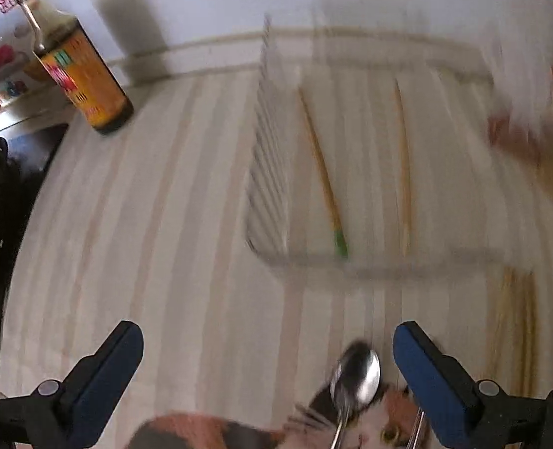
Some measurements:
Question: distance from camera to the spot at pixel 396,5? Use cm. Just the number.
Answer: 26.5

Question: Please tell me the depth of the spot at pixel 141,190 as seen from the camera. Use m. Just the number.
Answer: 0.304

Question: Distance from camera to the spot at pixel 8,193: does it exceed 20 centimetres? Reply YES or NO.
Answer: YES.

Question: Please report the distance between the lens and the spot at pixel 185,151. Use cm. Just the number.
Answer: 31.6

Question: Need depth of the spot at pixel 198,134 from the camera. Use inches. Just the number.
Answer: 12.8

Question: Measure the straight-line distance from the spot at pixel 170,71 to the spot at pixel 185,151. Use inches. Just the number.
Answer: 6.1

